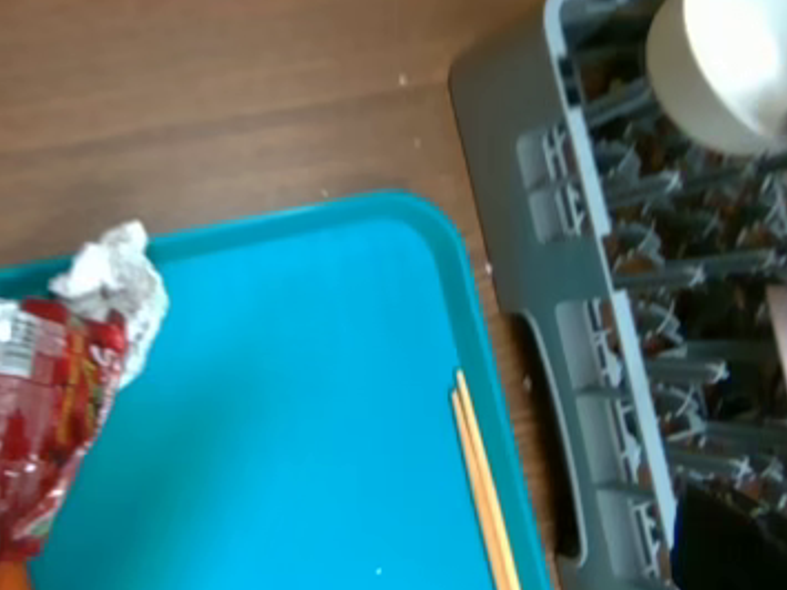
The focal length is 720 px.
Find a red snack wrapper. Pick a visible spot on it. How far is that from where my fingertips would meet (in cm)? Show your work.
Where the fingertips would meet: pixel (328, 507), depth ≈ 9.5 cm
Red snack wrapper: pixel (49, 364), depth ≈ 35.0 cm
Ahead = object depth − fingertip depth = 35.0 − 9.5 = 25.5 cm
Right of the fingertips ≈ -13.8 cm
Down from the fingertips ≈ 2.1 cm
Total distance = √(ahead² + right² + down²) = √(25.5² + (-13.8)² + 2.1²) = 29.1 cm
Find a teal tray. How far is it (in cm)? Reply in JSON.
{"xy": [267, 526], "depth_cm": 40.0}
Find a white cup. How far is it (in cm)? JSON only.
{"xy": [763, 38], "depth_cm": 38.5}
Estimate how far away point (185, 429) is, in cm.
39.5
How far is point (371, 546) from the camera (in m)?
0.414
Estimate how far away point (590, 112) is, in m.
0.434
